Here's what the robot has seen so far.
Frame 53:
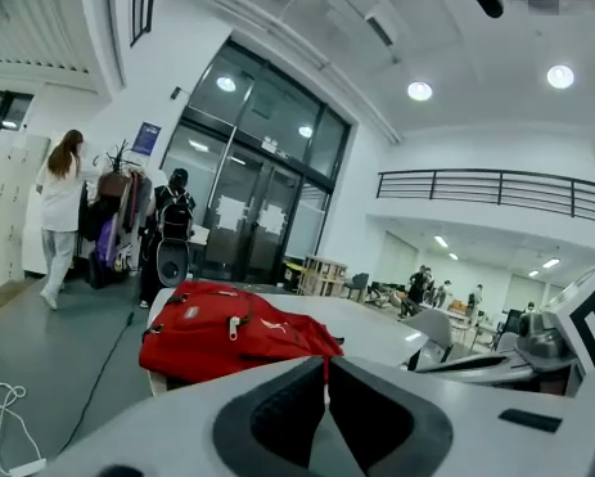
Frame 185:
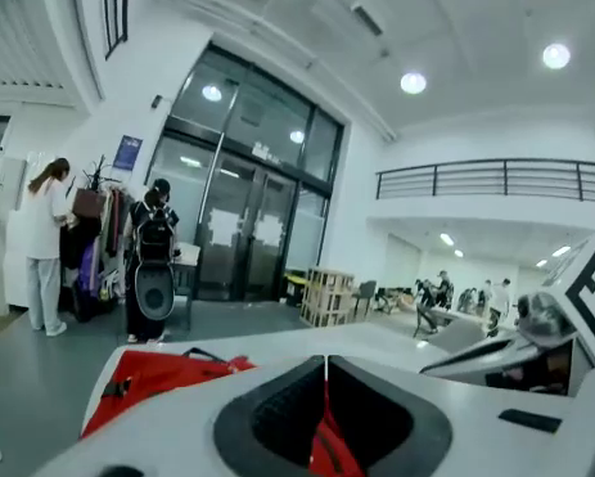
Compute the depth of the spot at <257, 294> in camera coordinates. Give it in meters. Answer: 3.58
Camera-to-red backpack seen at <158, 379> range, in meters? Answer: 0.19
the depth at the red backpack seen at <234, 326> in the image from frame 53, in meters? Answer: 0.32
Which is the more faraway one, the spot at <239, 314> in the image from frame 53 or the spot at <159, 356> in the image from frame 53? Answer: spot at <239, 314> in the image from frame 53
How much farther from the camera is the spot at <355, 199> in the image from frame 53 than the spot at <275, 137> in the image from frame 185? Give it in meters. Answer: 1.03
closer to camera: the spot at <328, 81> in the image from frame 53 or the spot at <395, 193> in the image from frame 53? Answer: spot at <328, 81> in the image from frame 53
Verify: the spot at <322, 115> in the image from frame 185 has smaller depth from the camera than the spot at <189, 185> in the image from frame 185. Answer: no
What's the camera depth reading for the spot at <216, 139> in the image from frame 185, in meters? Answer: 2.98
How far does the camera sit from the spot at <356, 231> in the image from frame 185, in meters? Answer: 4.57
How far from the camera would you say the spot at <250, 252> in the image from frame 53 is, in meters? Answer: 3.78
